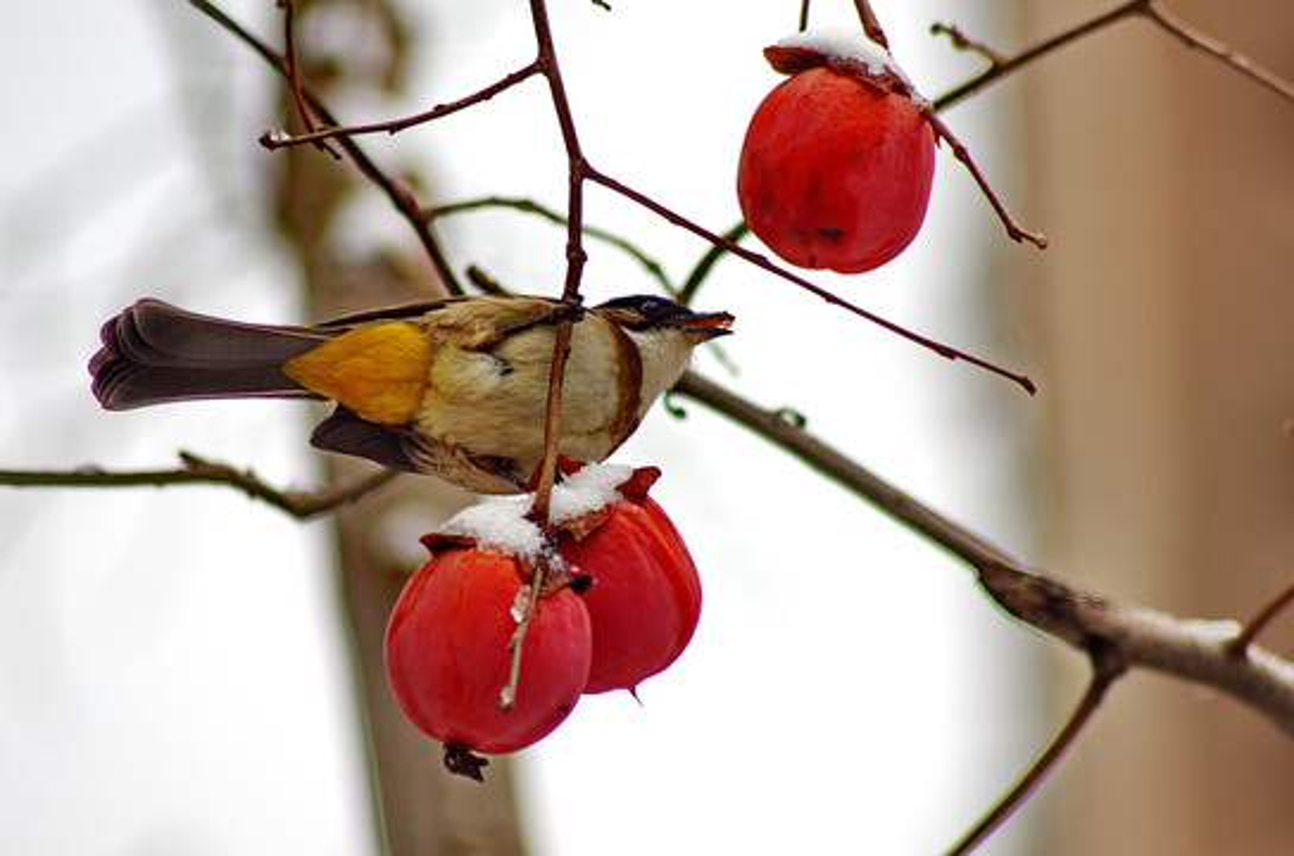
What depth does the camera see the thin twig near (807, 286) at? 0.627 m, roughly.
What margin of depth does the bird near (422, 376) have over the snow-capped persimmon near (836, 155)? Roughly 0.168 m.
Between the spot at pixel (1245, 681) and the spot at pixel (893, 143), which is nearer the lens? The spot at pixel (893, 143) is closest.
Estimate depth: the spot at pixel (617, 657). Its depth is about 0.666 m.
